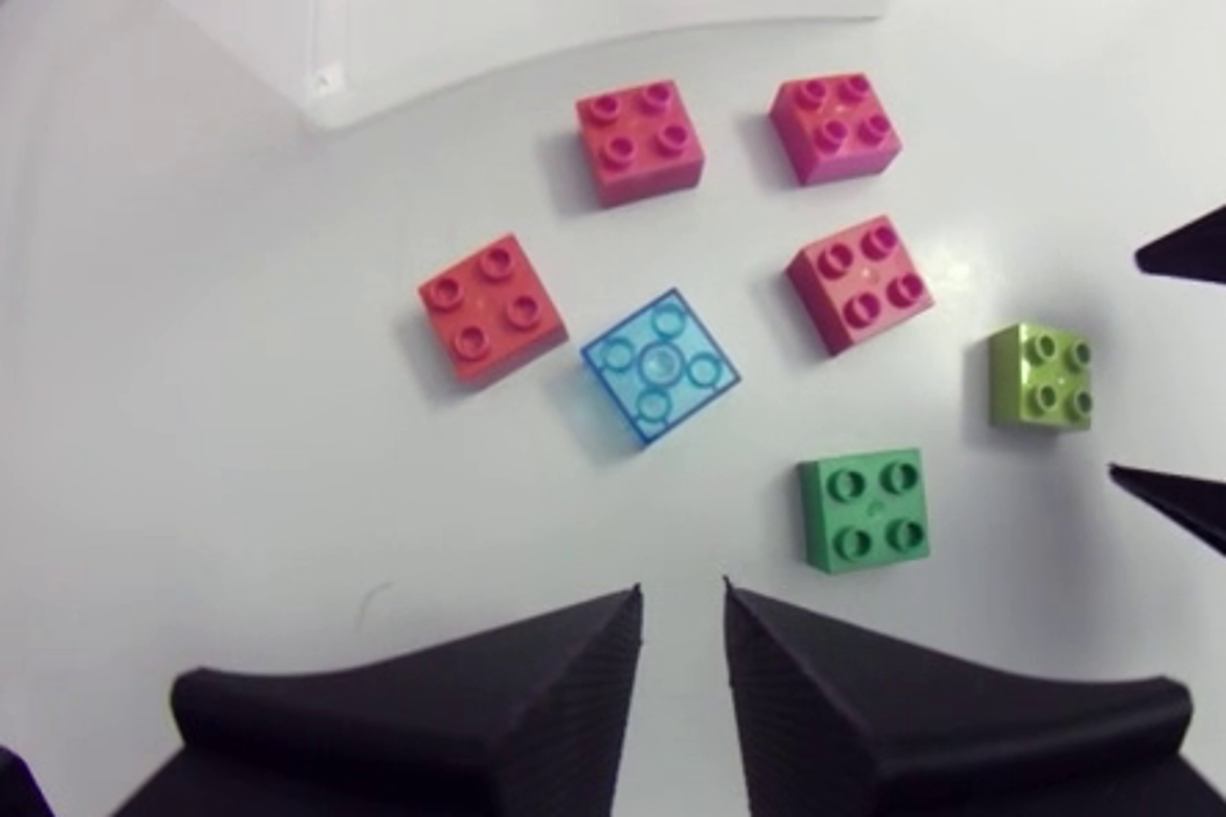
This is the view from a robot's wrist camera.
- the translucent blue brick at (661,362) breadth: 1.2 in
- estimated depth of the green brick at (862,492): 6.5 in
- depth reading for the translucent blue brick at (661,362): 6.5 in
